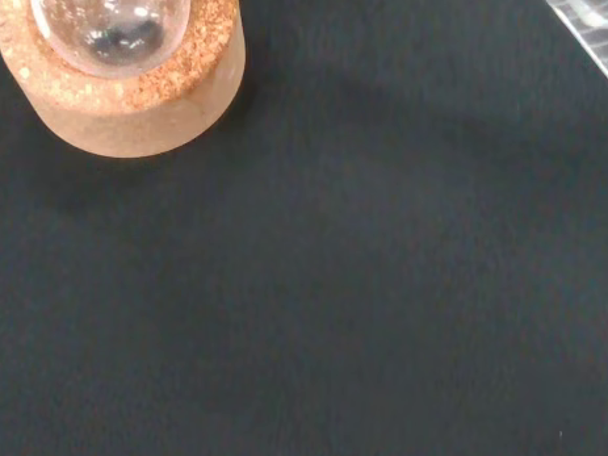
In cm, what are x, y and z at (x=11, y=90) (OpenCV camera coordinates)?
(-10.4, -4.9, 28.3)

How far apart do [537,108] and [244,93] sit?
0.10 metres

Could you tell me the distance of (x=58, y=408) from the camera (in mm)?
240

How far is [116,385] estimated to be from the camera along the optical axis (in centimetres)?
24.3

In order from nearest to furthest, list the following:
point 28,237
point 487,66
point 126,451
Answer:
1. point 126,451
2. point 28,237
3. point 487,66

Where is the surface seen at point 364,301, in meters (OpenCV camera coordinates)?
(0.019, 0.023, 0.254)

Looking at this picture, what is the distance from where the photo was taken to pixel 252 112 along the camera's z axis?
28.0 centimetres

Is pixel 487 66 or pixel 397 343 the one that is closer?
pixel 397 343

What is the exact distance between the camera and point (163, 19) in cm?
25.0

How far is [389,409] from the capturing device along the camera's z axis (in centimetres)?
24.1

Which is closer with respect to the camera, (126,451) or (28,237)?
(126,451)

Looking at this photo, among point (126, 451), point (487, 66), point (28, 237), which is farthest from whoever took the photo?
point (487, 66)

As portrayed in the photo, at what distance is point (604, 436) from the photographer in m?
0.24

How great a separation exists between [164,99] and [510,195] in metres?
0.12

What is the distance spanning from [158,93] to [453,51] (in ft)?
0.35

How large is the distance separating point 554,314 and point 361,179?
75 mm

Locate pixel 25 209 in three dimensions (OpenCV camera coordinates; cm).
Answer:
(-9.3, -0.6, 26.5)

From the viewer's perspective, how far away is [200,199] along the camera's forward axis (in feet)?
0.88

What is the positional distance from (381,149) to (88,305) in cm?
11.0

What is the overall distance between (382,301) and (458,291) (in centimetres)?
2.4

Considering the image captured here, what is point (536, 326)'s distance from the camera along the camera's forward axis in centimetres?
25.1

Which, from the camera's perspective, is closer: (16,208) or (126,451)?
(126,451)

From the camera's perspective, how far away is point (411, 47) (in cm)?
29.0
